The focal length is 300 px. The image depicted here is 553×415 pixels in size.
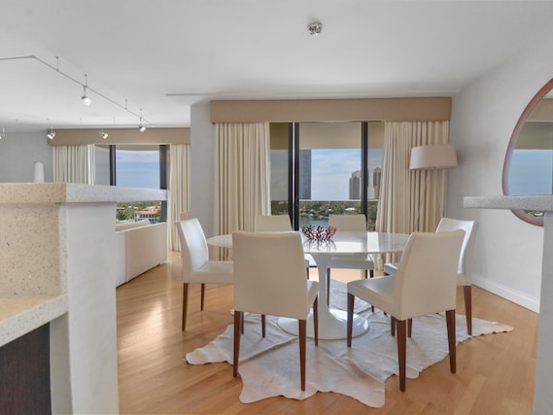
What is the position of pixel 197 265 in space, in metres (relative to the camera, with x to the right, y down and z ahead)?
(-0.67, 0.49, 2.55)

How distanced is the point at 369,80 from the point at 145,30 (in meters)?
2.52

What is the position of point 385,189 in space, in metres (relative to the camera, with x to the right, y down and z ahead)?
(1.57, -0.27, 4.40)

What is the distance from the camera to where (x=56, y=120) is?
17.6ft

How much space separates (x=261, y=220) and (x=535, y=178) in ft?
8.74

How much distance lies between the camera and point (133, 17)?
7.86 feet

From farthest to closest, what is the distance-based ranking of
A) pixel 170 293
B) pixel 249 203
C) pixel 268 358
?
pixel 249 203 > pixel 170 293 > pixel 268 358

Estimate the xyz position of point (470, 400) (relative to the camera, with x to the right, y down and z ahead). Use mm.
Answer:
(1025, 1021, 1617)

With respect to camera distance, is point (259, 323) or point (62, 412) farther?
point (259, 323)

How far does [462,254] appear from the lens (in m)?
2.38

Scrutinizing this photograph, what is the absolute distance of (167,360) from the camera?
196 centimetres

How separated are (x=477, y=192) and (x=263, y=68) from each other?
2900 mm

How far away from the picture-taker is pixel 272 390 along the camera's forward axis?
167cm

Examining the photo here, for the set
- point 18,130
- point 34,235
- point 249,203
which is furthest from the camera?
point 18,130

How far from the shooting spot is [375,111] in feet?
14.0

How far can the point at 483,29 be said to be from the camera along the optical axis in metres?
2.62

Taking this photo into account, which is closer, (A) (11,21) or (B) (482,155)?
(A) (11,21)

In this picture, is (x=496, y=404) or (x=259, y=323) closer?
(x=496, y=404)

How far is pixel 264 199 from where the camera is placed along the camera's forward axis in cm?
445

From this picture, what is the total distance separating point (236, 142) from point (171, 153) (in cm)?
215

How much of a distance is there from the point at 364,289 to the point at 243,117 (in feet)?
10.4

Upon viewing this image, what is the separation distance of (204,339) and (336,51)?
2841mm

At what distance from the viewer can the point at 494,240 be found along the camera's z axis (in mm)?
3404
